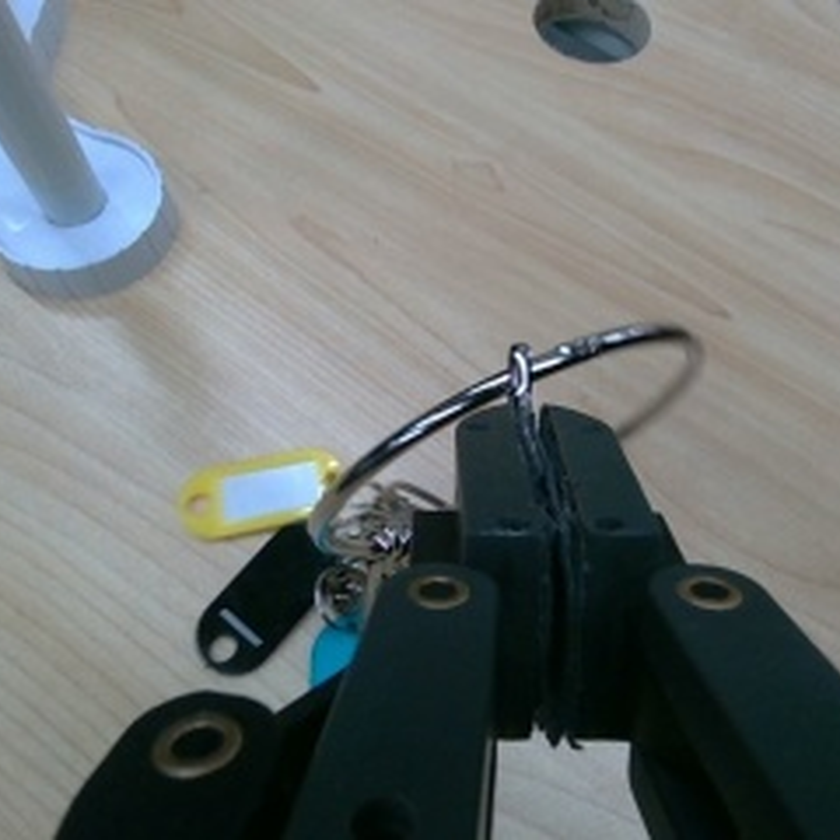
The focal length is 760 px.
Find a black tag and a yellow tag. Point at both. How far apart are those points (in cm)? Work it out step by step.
Black tag: pixel (260, 607), depth ≈ 20.8 cm
Yellow tag: pixel (253, 491), depth ≈ 22.2 cm
Offset across the image ≈ 3.1 cm
Depth offset = 22.2 - 20.8 = 1.4 cm
Total distance = sqrt(offset across the image^2 + depth offset^2) = sqrt(3.1^2 + 1.4^2) = 3.4 cm
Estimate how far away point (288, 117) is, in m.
0.284
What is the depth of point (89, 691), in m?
0.197
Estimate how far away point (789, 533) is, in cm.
22.7
